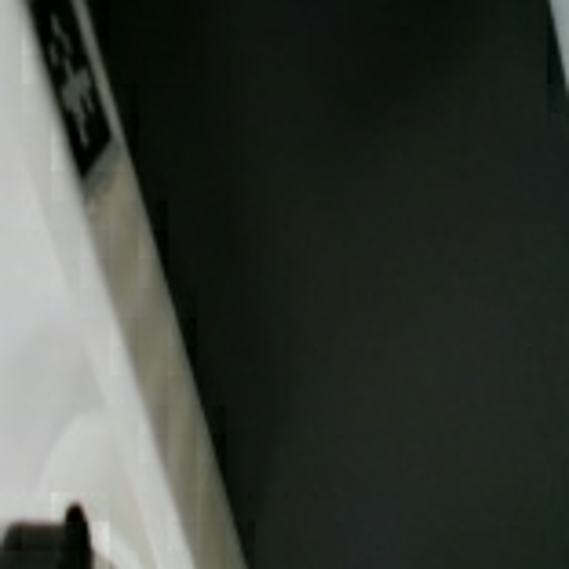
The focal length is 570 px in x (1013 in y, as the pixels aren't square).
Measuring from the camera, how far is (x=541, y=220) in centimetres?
13.7

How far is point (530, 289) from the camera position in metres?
0.141

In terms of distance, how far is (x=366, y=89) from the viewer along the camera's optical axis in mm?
130

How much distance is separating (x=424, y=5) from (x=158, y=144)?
0.204 ft

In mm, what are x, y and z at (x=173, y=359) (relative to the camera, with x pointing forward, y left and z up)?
(133, 25, -10)

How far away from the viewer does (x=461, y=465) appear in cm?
15.1

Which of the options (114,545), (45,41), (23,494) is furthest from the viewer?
(23,494)

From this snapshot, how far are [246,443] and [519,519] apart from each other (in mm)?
74

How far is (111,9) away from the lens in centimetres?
12.5

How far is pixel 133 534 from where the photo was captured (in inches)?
4.86

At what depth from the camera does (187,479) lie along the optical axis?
4.97 inches

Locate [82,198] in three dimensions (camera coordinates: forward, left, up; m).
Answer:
(0.103, 0.036, 0.009)

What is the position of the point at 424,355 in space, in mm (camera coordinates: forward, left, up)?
(144, -35, -10)

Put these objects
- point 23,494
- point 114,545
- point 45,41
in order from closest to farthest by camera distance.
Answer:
point 45,41 < point 114,545 < point 23,494

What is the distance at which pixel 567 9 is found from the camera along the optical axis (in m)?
0.119

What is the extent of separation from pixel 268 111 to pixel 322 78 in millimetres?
13

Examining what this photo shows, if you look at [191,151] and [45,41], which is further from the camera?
[191,151]

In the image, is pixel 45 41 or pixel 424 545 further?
pixel 424 545

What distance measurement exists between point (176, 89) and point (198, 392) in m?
0.043

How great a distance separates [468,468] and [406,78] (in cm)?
6.1

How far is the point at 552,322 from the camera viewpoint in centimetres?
14.3

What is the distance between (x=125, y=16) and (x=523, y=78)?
0.089m

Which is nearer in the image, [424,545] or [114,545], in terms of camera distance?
[114,545]
